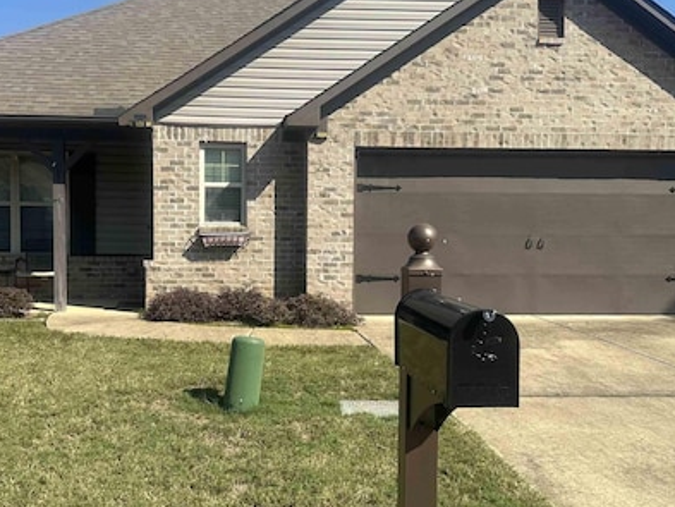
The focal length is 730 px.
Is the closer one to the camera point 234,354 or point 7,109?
point 234,354

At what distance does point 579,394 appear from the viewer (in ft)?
22.7

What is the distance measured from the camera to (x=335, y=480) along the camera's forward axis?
176 inches

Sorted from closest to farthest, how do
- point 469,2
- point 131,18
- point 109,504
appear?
point 109,504, point 469,2, point 131,18

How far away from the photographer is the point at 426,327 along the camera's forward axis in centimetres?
239

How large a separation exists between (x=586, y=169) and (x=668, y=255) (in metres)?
1.97

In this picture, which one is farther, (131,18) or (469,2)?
(131,18)

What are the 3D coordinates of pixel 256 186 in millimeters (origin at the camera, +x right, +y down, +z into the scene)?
(-1315, -1082, 11735)

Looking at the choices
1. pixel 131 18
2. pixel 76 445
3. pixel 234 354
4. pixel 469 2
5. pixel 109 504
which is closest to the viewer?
pixel 109 504

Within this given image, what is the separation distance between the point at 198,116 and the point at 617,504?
9.02 metres

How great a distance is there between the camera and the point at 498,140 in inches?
458

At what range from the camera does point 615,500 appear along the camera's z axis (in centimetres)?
439

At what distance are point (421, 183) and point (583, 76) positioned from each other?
297cm

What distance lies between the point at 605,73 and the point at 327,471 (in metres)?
9.23

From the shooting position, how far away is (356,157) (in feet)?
37.8

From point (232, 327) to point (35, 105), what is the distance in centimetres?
511

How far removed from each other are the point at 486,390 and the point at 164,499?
264 centimetres

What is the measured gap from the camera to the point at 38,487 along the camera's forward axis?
425 cm

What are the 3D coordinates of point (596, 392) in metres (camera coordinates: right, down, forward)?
(2.43, 1.31, 6.99)

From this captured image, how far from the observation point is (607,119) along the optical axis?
11.7m

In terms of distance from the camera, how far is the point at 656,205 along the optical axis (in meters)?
12.2

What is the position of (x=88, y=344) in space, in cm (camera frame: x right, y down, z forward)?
(-307, 112, 877)

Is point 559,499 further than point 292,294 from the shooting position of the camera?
No
